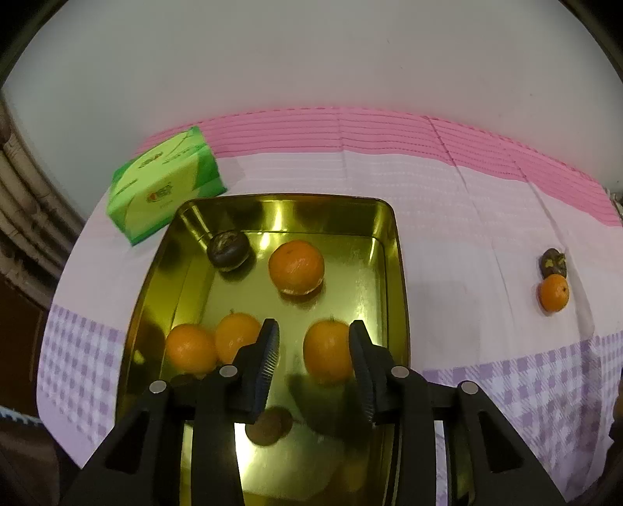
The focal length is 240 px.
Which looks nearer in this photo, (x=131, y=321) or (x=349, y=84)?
(x=131, y=321)

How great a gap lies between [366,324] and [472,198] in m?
0.204

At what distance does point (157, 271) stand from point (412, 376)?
0.584 ft

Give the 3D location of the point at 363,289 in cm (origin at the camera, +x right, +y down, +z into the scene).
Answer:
(4.0, 2.0, 18.4)

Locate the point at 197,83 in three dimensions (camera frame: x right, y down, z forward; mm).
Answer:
(-207, -325, 304)

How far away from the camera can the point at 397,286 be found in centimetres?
14.2

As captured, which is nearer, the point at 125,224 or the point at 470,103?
the point at 125,224

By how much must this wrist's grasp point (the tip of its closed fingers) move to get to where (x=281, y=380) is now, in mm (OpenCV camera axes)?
(-22, 47, 22)

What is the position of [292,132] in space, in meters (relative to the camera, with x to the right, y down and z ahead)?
(-0.029, -0.192, 0.313)

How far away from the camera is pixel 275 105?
35.7cm

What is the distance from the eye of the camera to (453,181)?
0.811 feet

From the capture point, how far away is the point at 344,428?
133mm

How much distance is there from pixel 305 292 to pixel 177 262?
0.112 m

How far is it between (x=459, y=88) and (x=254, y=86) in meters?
0.357

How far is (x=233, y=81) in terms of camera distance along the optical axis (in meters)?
0.310

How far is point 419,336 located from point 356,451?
0.314 ft

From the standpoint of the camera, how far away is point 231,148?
0.304m

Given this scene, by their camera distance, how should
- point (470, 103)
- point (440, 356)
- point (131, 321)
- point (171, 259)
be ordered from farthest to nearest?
point (470, 103) → point (171, 259) → point (440, 356) → point (131, 321)

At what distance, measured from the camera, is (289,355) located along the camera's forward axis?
0.530ft

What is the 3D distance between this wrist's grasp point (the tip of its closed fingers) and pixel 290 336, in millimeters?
45

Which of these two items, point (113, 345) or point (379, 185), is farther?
point (379, 185)

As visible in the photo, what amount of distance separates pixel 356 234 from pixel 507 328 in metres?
0.165

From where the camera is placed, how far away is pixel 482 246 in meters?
0.198

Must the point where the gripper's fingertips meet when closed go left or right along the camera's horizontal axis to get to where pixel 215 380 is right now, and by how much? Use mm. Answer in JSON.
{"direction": "left", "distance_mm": 34}

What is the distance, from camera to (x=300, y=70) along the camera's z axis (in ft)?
0.971

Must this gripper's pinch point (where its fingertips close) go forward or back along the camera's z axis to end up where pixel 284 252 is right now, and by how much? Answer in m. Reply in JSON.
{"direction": "forward", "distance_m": 0.035}

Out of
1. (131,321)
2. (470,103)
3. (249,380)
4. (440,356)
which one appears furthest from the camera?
(470,103)
